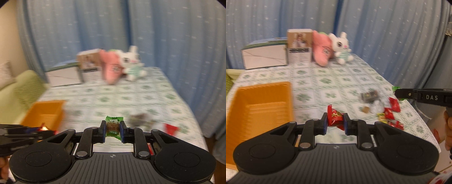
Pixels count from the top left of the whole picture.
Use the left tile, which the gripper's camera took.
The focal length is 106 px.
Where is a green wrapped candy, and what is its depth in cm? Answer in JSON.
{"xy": [113, 126], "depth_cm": 13.3}
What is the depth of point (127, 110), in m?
0.41
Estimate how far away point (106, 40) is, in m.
0.77
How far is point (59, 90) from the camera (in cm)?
64.0
